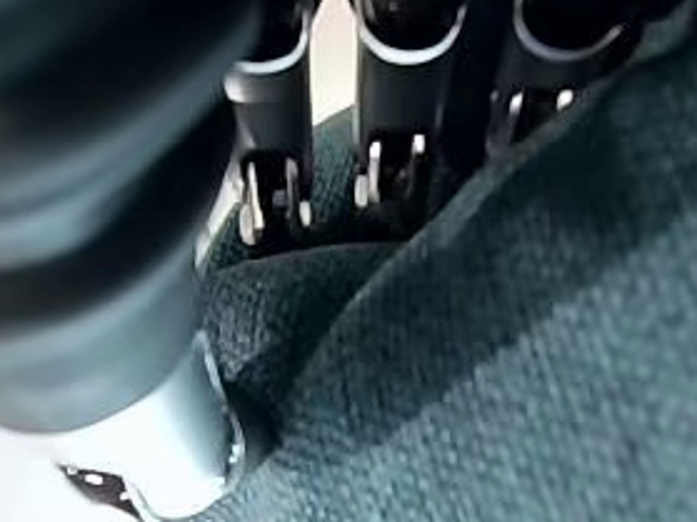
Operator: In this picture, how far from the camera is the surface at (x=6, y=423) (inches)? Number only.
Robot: 2.9
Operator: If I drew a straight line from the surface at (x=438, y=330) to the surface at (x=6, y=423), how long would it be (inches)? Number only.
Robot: 2.1
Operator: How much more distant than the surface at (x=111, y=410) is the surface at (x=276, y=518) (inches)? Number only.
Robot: 1.2
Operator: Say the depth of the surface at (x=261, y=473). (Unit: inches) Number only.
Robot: 4.1
